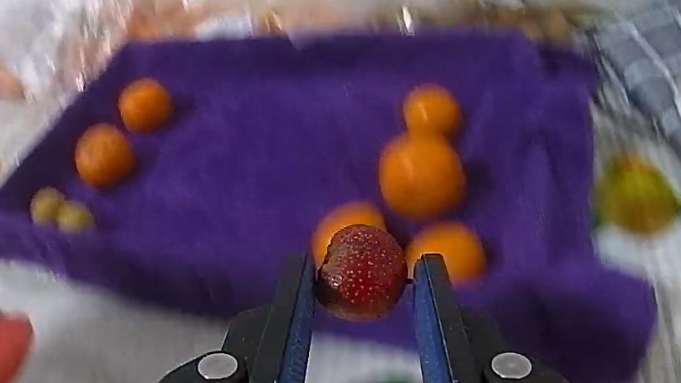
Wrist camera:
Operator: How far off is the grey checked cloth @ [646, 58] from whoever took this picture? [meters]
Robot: 0.289
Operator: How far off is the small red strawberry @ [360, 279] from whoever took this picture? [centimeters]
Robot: 11.4
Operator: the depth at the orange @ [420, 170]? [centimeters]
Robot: 24.3
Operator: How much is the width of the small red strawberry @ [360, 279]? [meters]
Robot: 0.020
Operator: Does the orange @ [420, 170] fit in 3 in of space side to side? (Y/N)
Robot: Y
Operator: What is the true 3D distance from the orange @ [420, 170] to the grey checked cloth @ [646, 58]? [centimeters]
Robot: 17.4
